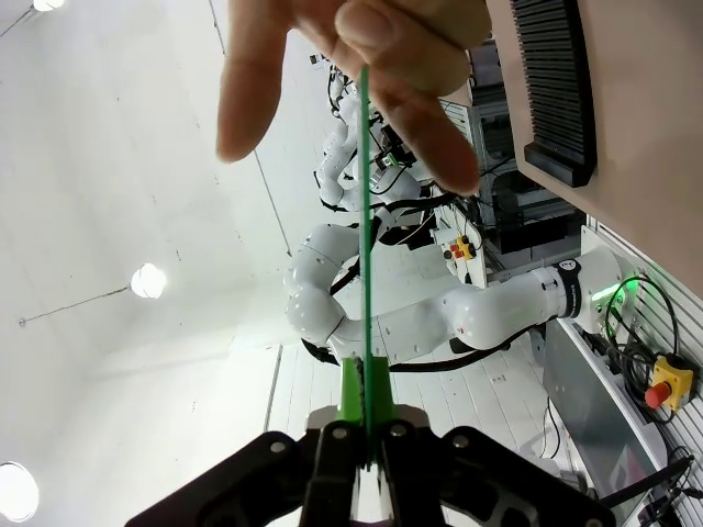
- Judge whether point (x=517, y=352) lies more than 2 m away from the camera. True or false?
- True
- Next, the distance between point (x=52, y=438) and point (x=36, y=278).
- Approx. 2.03 m
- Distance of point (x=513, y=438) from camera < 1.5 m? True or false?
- False
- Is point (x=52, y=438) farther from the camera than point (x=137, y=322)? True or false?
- False
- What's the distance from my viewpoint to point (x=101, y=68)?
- Approx. 3.78 m
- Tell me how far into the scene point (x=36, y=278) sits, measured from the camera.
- Approx. 3.92 m
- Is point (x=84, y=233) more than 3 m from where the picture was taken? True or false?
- True
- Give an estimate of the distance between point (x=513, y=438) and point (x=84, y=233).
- Approx. 5.88 m
